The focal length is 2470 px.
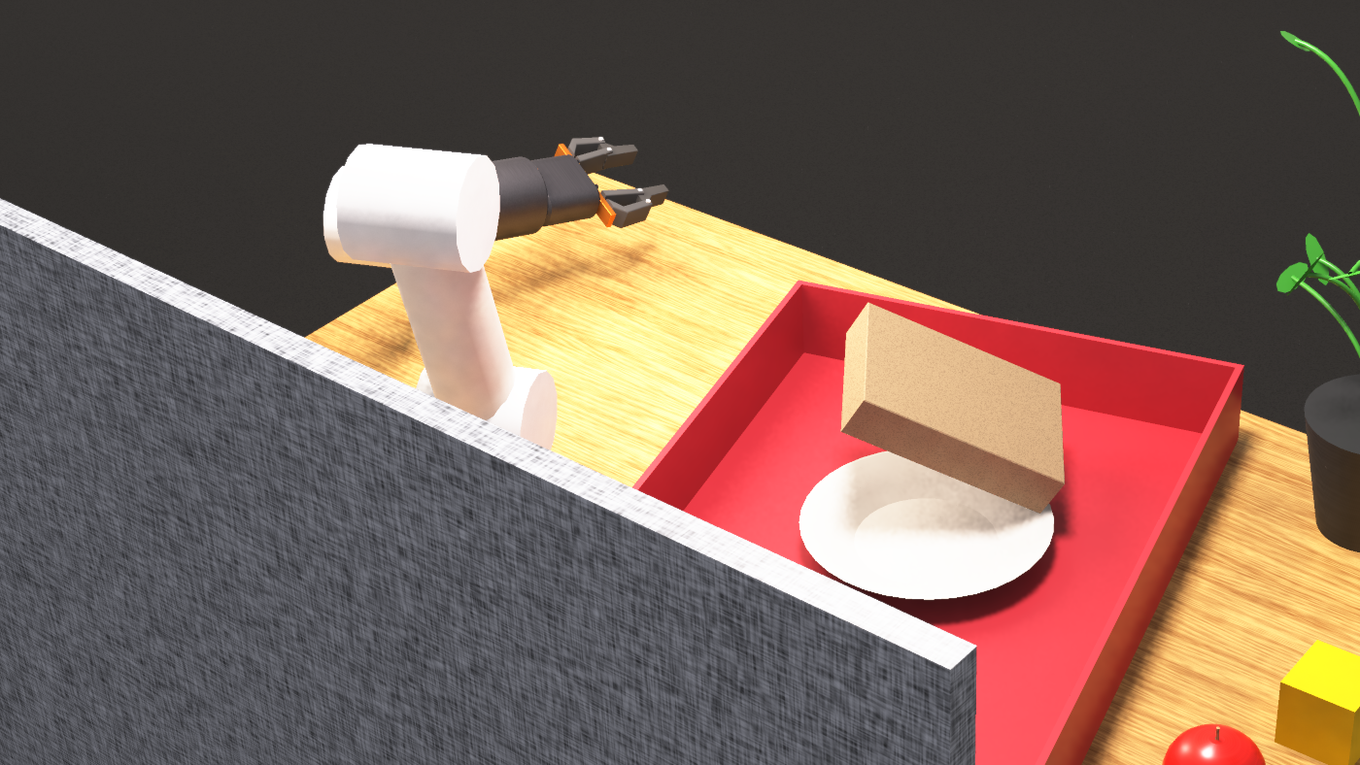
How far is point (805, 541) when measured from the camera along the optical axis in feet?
6.41

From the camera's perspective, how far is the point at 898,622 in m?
1.10

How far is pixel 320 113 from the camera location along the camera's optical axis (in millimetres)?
4256

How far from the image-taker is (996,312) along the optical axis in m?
3.60

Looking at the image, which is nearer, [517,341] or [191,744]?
[191,744]

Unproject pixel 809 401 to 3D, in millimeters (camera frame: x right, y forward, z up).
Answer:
(113, 2162, -17)

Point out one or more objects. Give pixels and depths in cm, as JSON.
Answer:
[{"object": "box", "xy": [953, 409], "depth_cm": 194.9}]

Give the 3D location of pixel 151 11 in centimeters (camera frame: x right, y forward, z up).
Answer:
(-99.5, 465.0, 69.9)

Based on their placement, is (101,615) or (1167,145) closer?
(101,615)

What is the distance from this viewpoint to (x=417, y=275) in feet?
6.02

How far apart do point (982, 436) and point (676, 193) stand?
204.9 centimetres

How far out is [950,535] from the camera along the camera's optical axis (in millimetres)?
1983

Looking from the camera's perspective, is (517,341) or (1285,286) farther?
(517,341)

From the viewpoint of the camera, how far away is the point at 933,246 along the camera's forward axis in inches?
148.20

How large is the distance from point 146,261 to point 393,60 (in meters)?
0.75

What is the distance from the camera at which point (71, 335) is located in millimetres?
1461

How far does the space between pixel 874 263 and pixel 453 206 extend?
201.1 cm

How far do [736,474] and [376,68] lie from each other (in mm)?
2470
